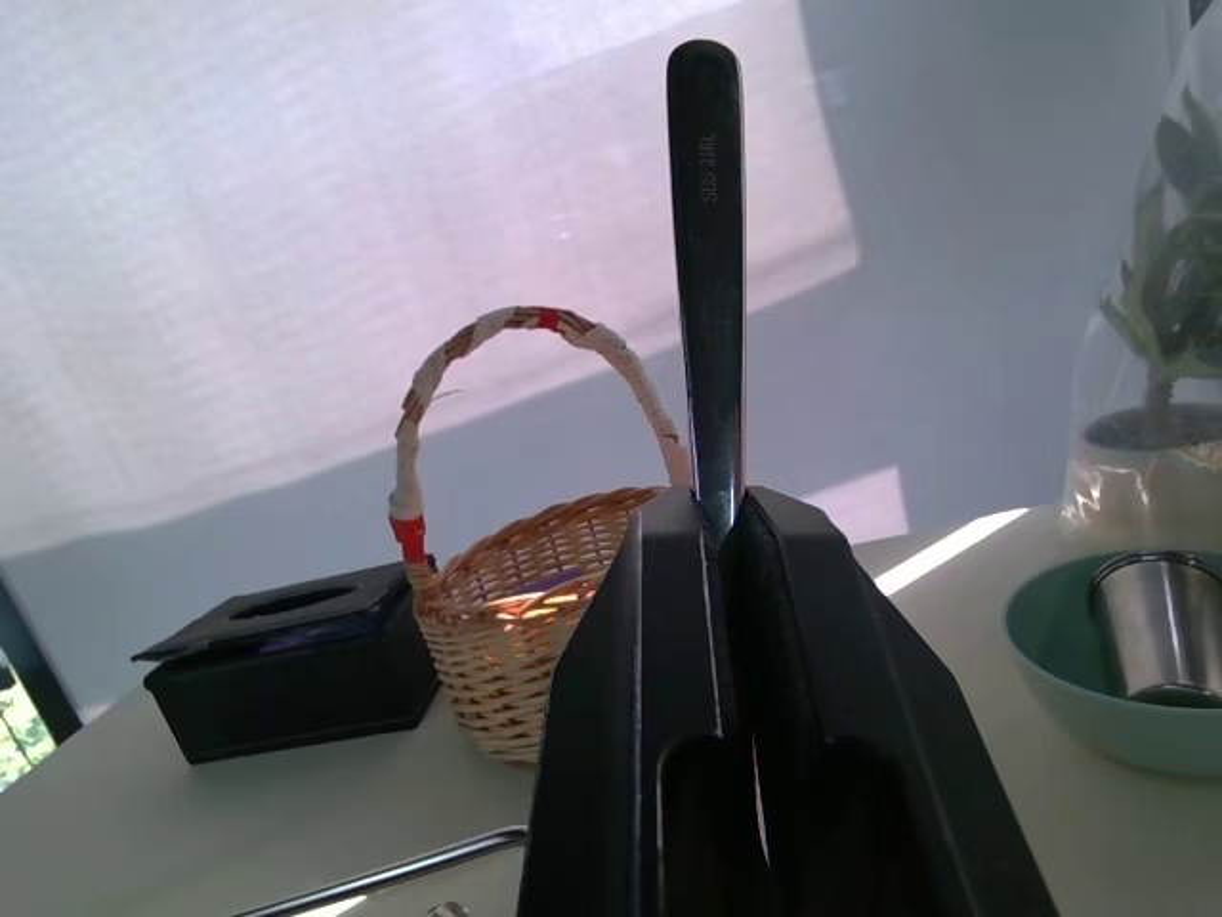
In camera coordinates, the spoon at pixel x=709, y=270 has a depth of 0.09m.
